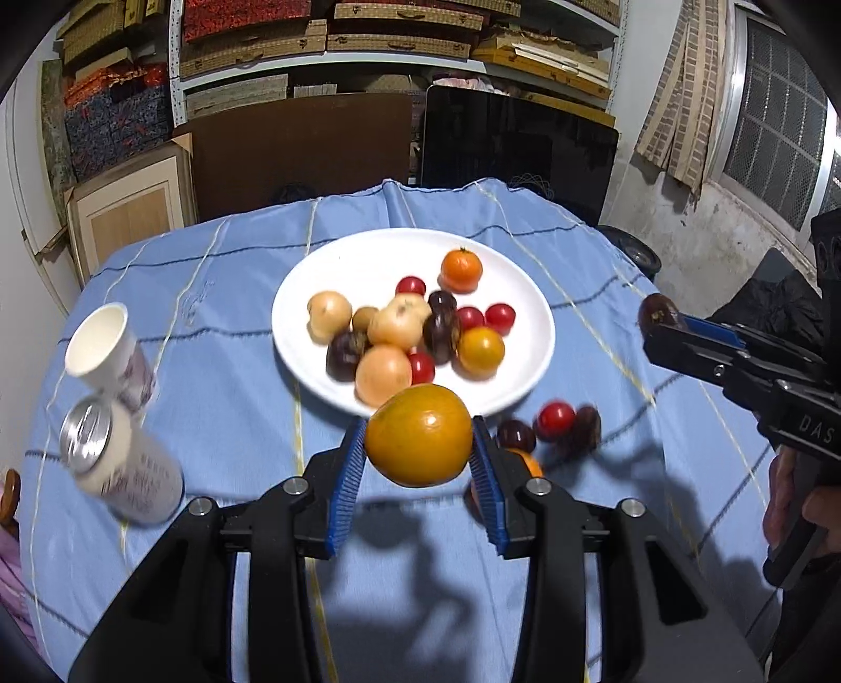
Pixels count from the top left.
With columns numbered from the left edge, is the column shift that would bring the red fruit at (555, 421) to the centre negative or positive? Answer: negative
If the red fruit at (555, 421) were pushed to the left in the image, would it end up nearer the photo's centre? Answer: yes
